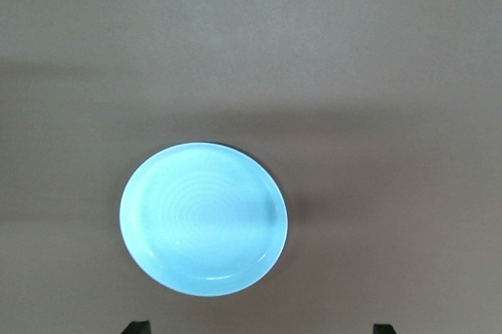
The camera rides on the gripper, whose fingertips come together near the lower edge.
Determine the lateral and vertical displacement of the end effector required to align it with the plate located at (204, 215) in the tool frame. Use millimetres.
85mm to the left and 7mm up.
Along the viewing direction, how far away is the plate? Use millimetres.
Approximately 434mm.
